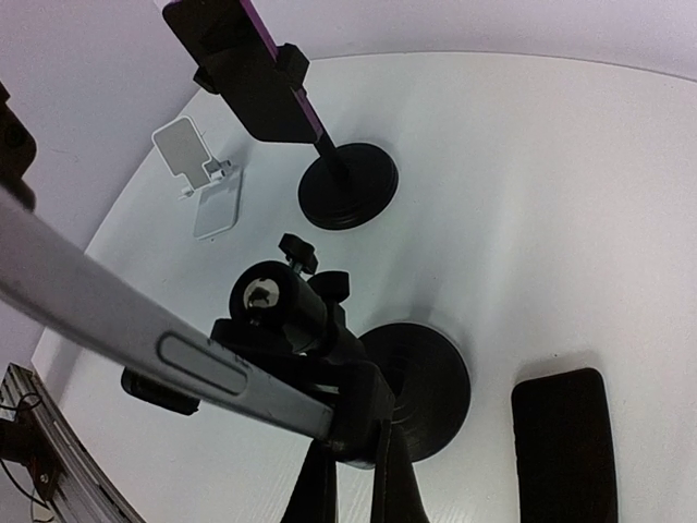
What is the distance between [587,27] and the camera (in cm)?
35.0

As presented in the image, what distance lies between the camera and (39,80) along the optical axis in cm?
45.3

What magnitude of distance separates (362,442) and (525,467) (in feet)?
0.67

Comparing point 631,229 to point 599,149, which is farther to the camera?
point 599,149

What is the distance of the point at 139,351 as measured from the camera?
44 millimetres

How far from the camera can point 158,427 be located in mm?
347

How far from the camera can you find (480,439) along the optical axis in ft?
0.78

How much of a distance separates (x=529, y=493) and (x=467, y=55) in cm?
51.7

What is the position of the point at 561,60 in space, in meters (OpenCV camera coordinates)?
(0.289, -0.265, 0.384)

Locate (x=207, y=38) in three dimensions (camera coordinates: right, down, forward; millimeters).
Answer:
(-88, -148, 207)

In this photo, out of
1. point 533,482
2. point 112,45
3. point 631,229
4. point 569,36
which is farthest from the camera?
point 112,45

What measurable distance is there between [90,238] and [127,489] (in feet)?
1.59

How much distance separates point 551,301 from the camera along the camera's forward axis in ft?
0.87

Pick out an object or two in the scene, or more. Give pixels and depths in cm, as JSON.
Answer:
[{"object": "dark phone", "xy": [254, 68], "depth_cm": 22.2}]

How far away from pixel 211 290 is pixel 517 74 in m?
0.46

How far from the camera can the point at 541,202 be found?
0.31 metres

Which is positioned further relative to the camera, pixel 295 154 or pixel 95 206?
pixel 95 206

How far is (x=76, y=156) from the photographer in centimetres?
55.7
